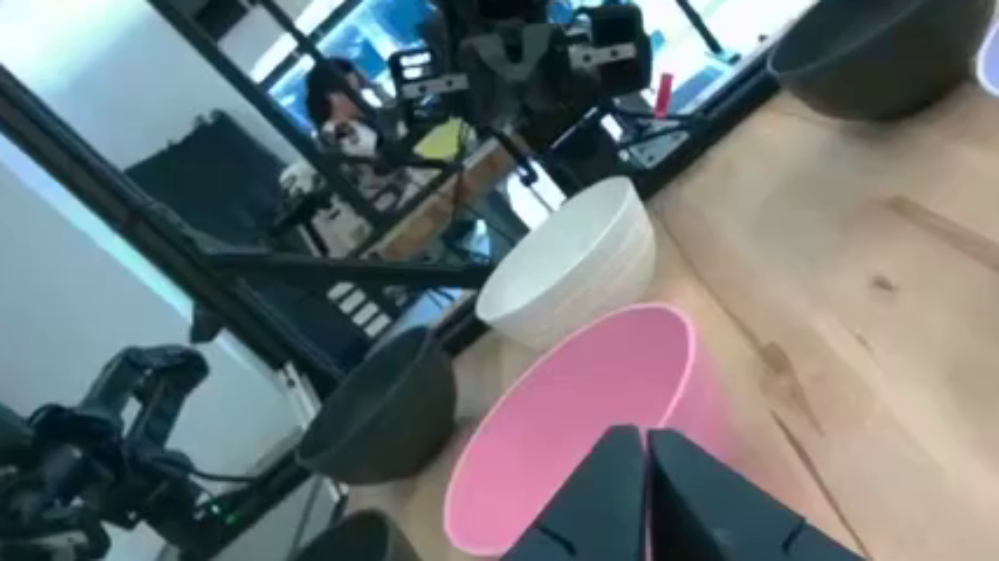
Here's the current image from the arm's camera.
**In the image from the wrist camera, what shift lines the gripper up on the black bowl at (876, 52)?
A. right by 16.2 centimetres and up by 5.2 centimetres
B. left by 16.2 centimetres and up by 5.2 centimetres
C. right by 16.2 centimetres and down by 5.2 centimetres
D. left by 16.2 centimetres and down by 5.2 centimetres**
A. right by 16.2 centimetres and up by 5.2 centimetres

**With 23 centimetres more along my pointing direction, would I still be short of the black bowl at (876, 52)?
A. No
B. Yes**
B. Yes

**Advance the TCP 10 centimetres along its approach direction: would it remain short of the pink bowl at (625, 375)?
A. Yes
B. No**
A. Yes

